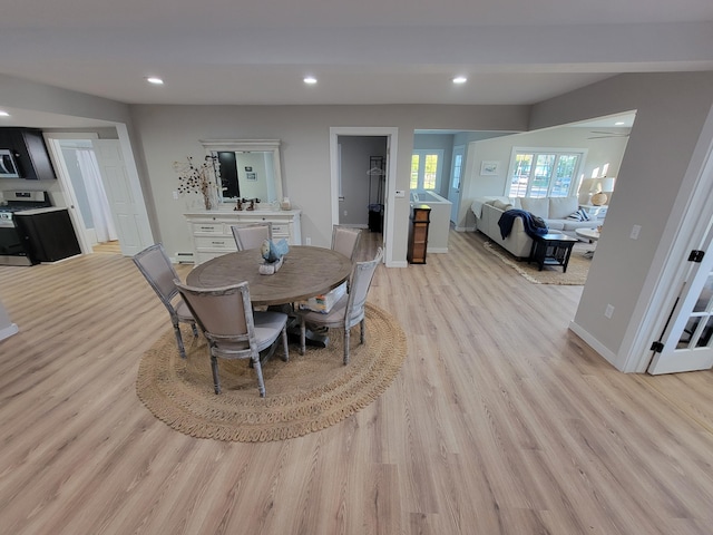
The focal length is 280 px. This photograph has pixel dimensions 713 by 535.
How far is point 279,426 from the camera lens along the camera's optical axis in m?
1.79

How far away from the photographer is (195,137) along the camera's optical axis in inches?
163

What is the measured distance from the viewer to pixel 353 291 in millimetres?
2109

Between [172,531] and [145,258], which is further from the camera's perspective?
[145,258]

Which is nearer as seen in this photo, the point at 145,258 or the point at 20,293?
the point at 145,258

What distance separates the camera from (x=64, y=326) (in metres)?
2.84

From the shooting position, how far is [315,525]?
1319 millimetres

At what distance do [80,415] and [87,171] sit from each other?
5.70m

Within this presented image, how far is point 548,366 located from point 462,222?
5.22 metres

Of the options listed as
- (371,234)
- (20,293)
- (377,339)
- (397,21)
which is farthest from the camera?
(371,234)

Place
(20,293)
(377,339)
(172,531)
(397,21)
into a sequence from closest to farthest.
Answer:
(172,531) < (397,21) < (377,339) < (20,293)

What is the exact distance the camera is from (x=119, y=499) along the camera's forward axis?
1.40 meters

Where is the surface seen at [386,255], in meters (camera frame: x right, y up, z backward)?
(0.48, 0.19, -4.57)

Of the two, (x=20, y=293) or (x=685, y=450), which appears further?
(x=20, y=293)

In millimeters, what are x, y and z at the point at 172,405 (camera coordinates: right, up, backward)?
(-1263, -942, -1936)

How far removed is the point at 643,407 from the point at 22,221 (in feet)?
25.0

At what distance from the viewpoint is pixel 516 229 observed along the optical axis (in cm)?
472

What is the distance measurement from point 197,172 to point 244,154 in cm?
77

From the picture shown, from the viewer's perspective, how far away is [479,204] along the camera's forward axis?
21.2 ft

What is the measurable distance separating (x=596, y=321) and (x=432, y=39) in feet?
8.79

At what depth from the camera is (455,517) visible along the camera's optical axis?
1.35 metres

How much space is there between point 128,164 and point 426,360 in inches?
192

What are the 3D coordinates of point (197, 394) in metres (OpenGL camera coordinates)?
(-1.14, -0.91, -2.03)
